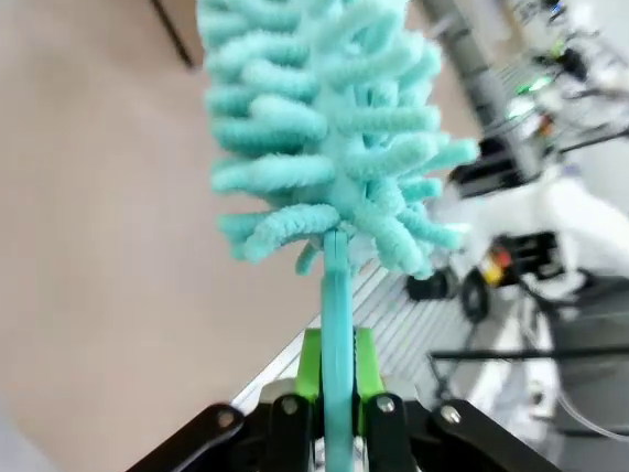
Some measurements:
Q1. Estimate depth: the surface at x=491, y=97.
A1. That's 180.4 centimeters.

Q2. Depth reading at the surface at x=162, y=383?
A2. 39.3 centimeters or so.

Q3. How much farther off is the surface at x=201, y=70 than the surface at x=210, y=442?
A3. I'd say 40.4 centimeters.

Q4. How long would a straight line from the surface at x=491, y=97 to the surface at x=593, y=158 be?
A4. I'd say 183.2 centimeters.

